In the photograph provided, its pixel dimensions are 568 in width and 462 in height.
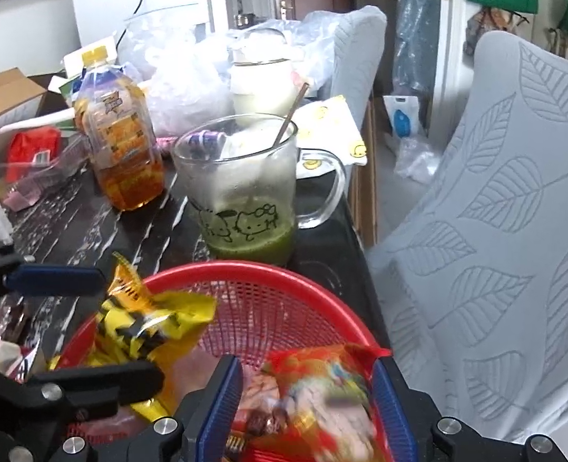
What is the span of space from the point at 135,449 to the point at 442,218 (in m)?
0.470

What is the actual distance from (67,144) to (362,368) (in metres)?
0.582

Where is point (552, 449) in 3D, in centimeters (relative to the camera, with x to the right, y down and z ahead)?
(6.7, 5.2, 4.6)

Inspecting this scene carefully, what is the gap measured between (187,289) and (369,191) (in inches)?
36.83

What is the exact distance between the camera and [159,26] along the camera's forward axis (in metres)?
0.544

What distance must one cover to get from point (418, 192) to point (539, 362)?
1.449m

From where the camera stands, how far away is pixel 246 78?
416 mm

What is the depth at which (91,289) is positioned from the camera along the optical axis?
16.2cm

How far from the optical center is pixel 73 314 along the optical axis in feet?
0.805

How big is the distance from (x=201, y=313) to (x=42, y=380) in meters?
0.072

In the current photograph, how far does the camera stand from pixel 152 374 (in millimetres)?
107

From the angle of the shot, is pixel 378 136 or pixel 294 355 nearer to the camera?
pixel 294 355

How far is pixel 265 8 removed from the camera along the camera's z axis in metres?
2.914

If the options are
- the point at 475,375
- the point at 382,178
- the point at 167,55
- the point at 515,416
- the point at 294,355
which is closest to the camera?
the point at 294,355

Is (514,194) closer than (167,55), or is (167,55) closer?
(514,194)

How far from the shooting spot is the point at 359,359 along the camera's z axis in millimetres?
121

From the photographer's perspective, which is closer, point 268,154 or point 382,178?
point 268,154

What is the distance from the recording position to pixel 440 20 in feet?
4.455

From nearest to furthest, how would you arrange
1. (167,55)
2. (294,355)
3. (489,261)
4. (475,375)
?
1. (294,355)
2. (475,375)
3. (489,261)
4. (167,55)

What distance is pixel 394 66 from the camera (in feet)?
5.983

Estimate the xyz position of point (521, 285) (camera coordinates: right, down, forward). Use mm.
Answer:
(263, 51, 287)

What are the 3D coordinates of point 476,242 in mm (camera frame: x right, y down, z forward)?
(246, 8, 367)

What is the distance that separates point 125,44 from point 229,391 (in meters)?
0.738
